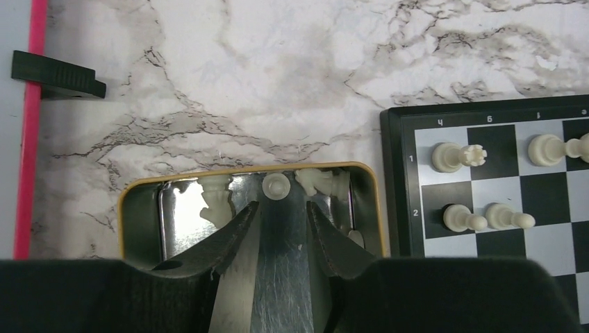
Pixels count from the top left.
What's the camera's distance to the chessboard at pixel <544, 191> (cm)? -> I'd estimate 18.3 centimetres.
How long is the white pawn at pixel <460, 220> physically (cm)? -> About 2.3 centimetres, I think.
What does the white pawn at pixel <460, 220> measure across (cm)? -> Around 1.3 centimetres, I'd say.
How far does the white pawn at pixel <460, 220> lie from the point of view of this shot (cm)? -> 16.9 centimetres, roughly.
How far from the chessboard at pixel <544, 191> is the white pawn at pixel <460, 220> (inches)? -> roughly 2.5 inches
